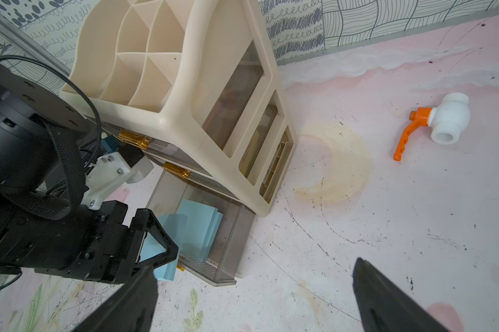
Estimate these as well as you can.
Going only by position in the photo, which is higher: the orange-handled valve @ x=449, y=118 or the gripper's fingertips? the orange-handled valve @ x=449, y=118
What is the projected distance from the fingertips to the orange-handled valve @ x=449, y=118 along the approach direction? about 21.9 cm
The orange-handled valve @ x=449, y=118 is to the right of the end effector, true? yes
